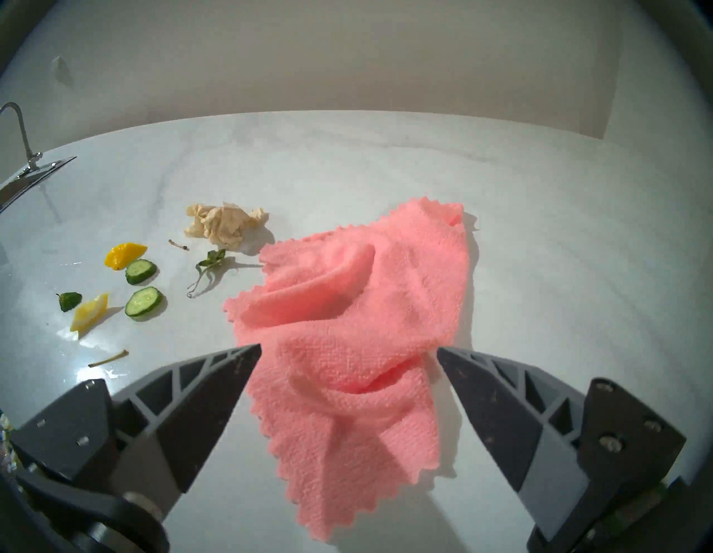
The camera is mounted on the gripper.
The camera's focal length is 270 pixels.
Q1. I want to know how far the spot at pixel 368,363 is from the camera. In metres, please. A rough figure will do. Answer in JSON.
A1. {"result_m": 0.14}

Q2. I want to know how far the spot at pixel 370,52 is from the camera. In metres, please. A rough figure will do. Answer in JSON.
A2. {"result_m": 0.73}

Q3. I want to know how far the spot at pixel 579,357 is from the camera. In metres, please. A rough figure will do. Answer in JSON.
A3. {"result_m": 0.15}

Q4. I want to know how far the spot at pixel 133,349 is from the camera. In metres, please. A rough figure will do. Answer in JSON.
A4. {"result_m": 0.16}

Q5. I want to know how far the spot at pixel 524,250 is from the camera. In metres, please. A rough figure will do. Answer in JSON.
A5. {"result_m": 0.23}

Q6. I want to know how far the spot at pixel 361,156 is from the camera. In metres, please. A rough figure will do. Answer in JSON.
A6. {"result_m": 0.42}

